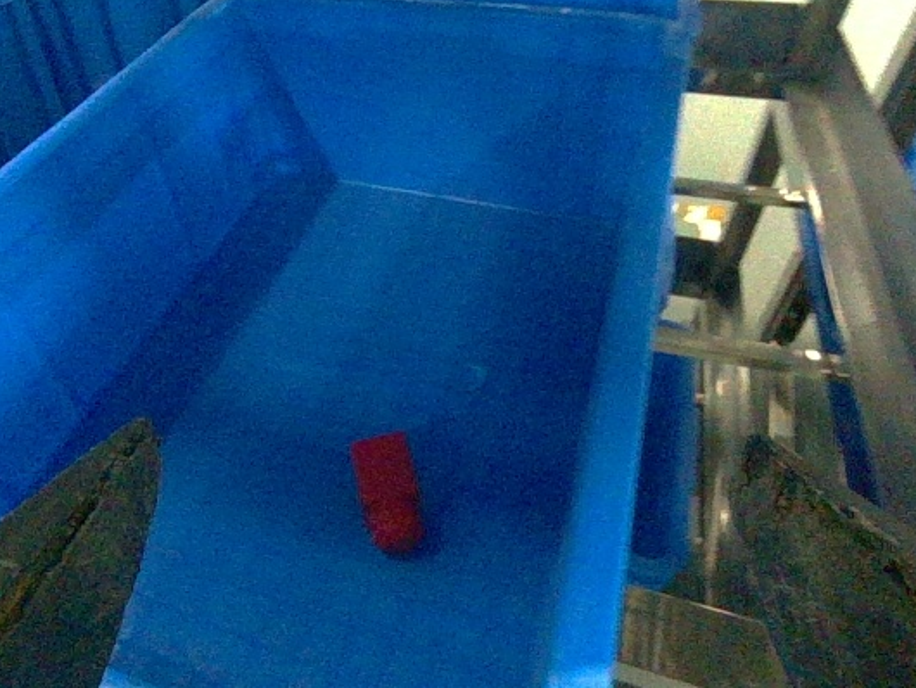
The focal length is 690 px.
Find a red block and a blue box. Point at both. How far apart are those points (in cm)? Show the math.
Red block: at (388, 490), depth ≈ 35.7 cm
Blue box: at (42, 289), depth ≈ 38.5 cm
Offset in the image plane ≈ 21.9 cm
Depth offset = 38.5 - 35.7 = 2.8 cm
Distance = √(offset in the image plane² + depth offset²) = √(21.9² + 2.8²) = 22.1 cm
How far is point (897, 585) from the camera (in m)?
0.071
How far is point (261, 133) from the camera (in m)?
0.572
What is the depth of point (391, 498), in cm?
35.3
